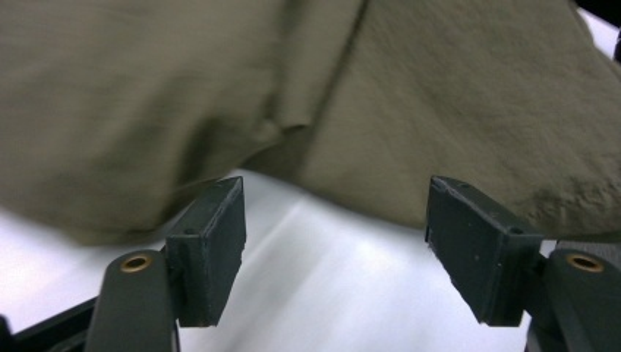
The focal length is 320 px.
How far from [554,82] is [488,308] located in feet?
0.706

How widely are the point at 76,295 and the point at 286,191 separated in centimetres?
9.6

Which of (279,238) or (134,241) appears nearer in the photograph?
(134,241)

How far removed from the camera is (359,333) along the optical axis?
0.137 m

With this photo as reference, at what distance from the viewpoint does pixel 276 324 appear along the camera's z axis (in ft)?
0.424

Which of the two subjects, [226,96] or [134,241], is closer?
[134,241]

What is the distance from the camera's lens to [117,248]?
0.121m

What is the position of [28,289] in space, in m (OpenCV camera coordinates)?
(-0.107, 0.043, 0.120)

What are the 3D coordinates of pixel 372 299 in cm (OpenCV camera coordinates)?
(2.9, 5.7, 14.6)

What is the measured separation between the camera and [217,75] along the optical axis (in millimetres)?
159

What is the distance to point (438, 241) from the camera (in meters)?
0.095

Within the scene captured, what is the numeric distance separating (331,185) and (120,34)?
0.441 ft

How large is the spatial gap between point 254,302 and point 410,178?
0.355ft

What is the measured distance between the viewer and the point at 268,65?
0.568 feet

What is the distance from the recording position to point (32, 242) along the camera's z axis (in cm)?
12.2

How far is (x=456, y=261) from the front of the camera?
0.086 meters

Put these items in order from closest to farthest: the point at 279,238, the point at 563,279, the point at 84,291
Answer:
the point at 563,279, the point at 84,291, the point at 279,238
